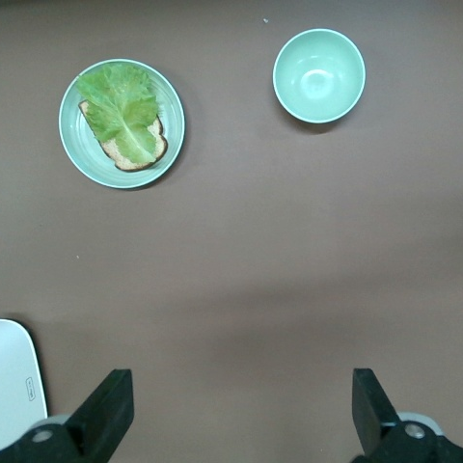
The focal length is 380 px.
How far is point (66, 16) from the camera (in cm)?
59.5
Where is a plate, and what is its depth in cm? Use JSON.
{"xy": [81, 145], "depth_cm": 59.8}
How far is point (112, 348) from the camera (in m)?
0.645
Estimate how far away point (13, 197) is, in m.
0.623
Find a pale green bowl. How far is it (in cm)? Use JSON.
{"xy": [318, 69], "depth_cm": 58.4}
